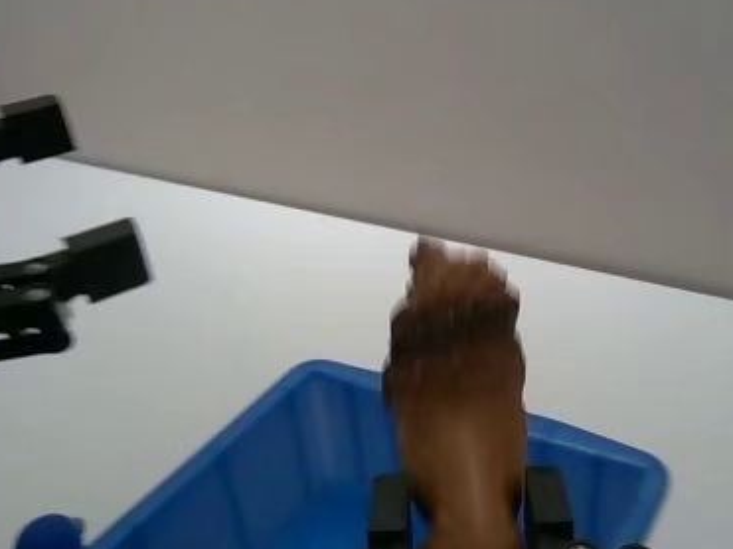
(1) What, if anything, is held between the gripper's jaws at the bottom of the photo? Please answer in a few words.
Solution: A brown object with an uneven top
(2) Compute the depth of the surface at (593,222) in camera coordinates. Say it as you would aloud.
Solution: Five hundred sixty millimetres
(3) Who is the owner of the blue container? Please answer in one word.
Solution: Unknown
(4) Guess how far the surface at (336,326) is from the lens. Say it as you would aloud.
Solution: Five hundred thirty-nine millimetres
(5) The brown doll located at (461,397) and the box located at (249,494): which of them is farther from the lens?
Solution: The box
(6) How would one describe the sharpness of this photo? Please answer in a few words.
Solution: Soft, with noticeable blur
